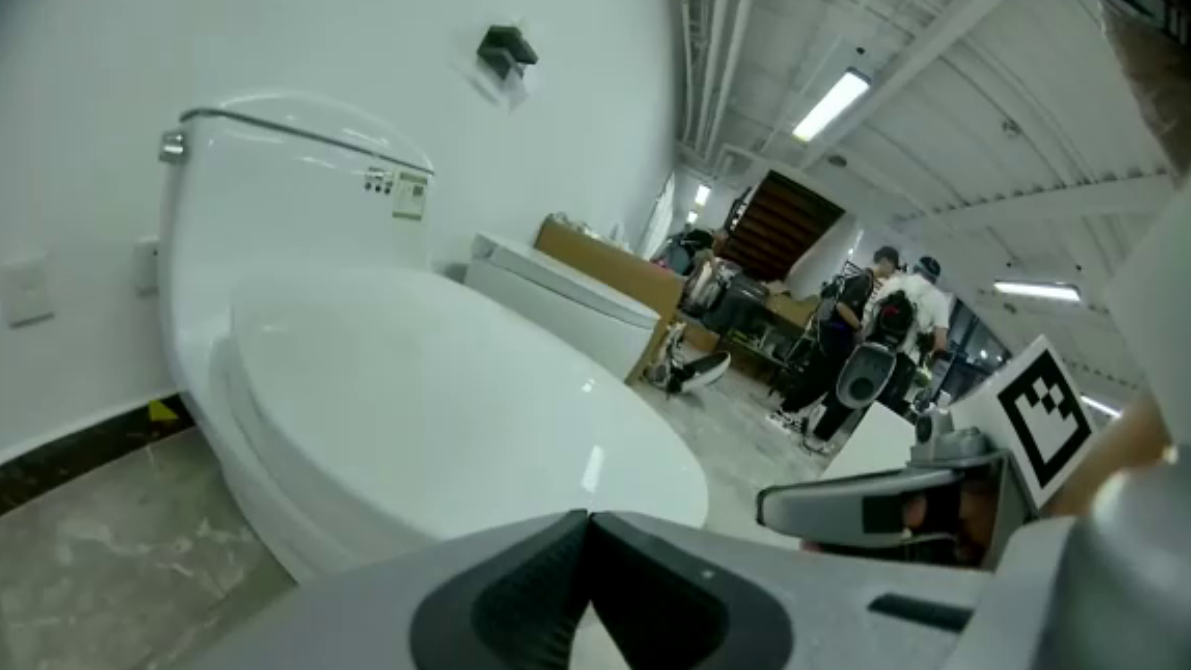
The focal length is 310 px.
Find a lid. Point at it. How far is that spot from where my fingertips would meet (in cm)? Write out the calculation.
Where the fingertips would meet: pixel (612, 499), depth ≈ 11.0 cm
Lid: pixel (519, 258), depth ≈ 93.0 cm
Forward = object depth − fingertip depth = 93.0 − 11.0 = 82.0 cm
Right of the fingertips ≈ -22.8 cm
Down from the fingertips ≈ -35.8 cm
Distance = √(forward² + right² + down²) = √(82.0² + (-22.8)² + (-35.8)²) = 92.3 cm
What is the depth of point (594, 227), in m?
2.40
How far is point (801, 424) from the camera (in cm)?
230.4
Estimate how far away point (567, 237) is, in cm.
156.5
